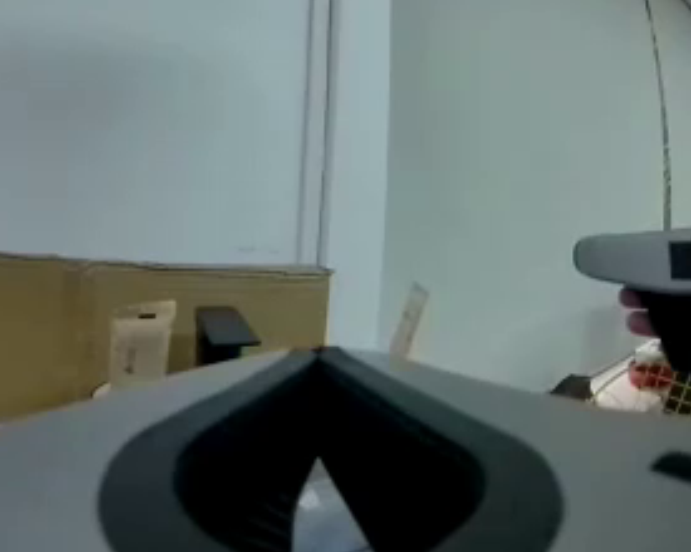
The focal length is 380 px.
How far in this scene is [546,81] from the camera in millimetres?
946

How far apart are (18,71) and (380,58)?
50.1cm

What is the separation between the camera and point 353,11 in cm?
46.8

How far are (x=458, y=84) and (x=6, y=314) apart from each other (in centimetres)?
93.0

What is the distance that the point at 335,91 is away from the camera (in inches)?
19.02

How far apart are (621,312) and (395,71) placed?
132.5cm

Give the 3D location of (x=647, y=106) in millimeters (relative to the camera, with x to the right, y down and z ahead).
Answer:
(1363, -656, 1340)

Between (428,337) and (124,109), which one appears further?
(428,337)

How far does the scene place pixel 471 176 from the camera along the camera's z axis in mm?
845

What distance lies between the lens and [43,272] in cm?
36.2

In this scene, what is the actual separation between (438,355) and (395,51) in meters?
0.680

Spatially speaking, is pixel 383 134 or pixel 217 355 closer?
pixel 217 355

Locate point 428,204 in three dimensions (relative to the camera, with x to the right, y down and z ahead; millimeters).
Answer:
(179, -148, 796)

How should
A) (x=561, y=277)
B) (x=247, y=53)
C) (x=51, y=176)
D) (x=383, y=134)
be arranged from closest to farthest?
(x=51, y=176)
(x=247, y=53)
(x=383, y=134)
(x=561, y=277)

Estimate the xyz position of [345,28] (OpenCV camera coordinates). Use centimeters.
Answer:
(0.5, -35.4, 46.8)

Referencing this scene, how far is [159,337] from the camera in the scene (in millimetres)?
282

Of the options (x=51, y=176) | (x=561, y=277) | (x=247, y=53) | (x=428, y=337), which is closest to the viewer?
(x=51, y=176)

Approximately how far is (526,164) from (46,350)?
3.516 feet

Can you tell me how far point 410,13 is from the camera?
691 millimetres

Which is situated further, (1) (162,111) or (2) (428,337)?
(2) (428,337)

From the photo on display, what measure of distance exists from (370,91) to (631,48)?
1567mm

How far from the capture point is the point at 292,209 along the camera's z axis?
1.687 ft

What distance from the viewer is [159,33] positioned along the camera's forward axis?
37.9 centimetres
